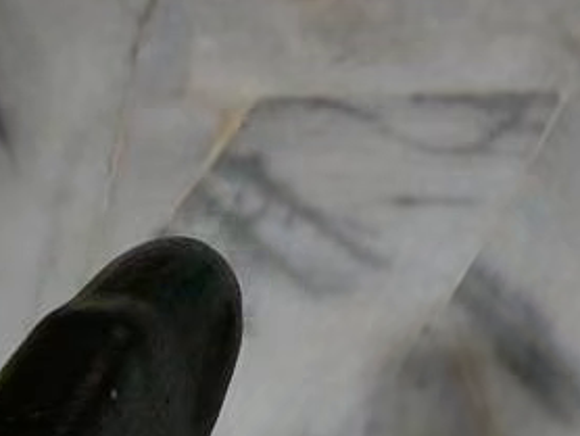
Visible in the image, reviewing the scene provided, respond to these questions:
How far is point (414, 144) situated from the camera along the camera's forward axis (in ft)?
2.389

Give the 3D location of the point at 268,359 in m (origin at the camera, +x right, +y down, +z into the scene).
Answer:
(-0.015, 0.115, 0.703)

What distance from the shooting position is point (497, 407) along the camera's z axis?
657 millimetres

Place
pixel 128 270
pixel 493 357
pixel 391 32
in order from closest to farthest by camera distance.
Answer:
pixel 128 270 → pixel 493 357 → pixel 391 32

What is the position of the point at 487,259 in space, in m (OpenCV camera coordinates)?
(0.163, 0.035, 0.690)

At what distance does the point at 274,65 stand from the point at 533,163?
0.808ft

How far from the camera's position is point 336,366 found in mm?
690

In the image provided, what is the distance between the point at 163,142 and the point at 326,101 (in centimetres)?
14.7

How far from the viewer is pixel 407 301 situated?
0.693m

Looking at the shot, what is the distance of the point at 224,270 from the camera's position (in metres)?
0.106

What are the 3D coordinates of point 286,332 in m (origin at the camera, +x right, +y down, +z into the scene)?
(0.000, 0.094, 0.707)

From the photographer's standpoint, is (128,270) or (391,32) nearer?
(128,270)

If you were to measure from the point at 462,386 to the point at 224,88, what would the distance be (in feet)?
1.096

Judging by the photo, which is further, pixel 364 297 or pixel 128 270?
pixel 364 297

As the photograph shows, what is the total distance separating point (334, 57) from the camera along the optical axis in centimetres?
76.5

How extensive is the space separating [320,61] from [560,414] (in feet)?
1.204

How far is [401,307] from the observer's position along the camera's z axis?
0.693 m

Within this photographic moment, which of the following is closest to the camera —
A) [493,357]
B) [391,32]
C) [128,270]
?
[128,270]

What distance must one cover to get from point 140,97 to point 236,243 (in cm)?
16.5

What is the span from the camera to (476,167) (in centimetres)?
71.2

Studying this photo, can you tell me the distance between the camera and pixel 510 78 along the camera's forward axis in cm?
72.8

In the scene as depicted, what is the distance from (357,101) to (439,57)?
8.2 cm
